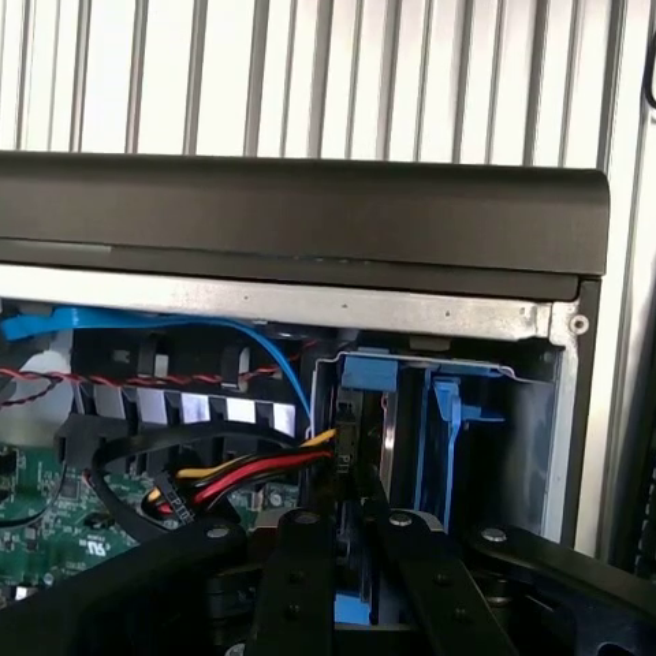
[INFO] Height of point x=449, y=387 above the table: 14.5 cm
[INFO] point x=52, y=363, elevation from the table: 10.1 cm
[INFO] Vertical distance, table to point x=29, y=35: 0.0 cm
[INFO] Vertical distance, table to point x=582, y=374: 17.3 cm
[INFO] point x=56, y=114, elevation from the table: 0.0 cm
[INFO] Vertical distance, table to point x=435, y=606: 24.6 cm
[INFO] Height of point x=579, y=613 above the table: 23.4 cm
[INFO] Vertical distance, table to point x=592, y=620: 23.6 cm
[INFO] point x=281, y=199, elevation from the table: 17.6 cm
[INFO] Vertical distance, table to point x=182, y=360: 10.8 cm
